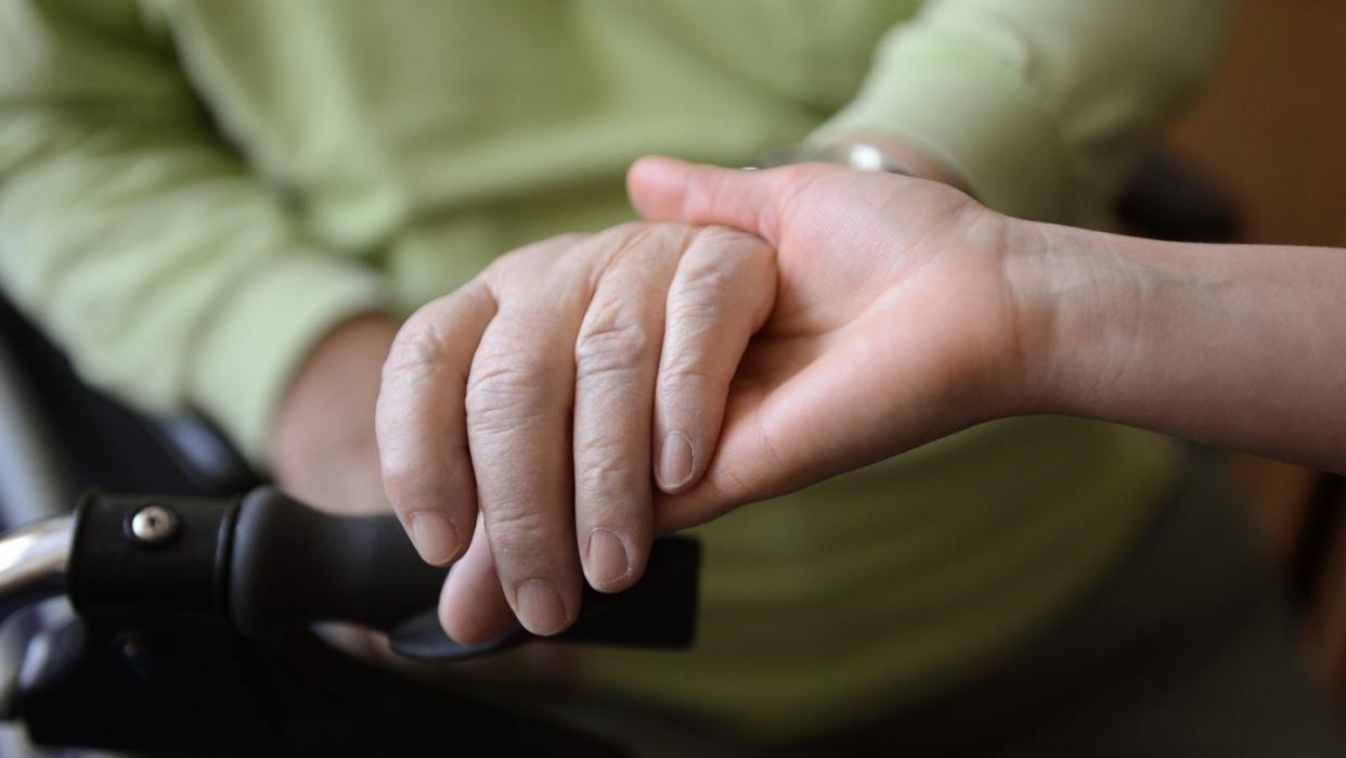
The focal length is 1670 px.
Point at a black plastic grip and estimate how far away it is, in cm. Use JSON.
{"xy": [406, 589], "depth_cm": 43.1}
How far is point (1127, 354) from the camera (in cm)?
40.0
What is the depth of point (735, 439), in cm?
40.8
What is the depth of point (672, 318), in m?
0.42
